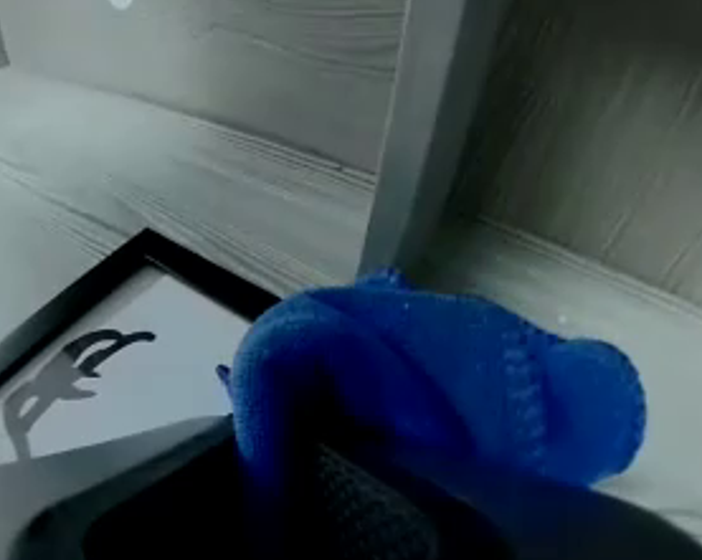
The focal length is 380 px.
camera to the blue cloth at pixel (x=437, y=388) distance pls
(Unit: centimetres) Approximately 11.0 centimetres.
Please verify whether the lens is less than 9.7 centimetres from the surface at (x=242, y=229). No.
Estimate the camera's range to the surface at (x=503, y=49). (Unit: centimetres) Approximately 17.1 centimetres.
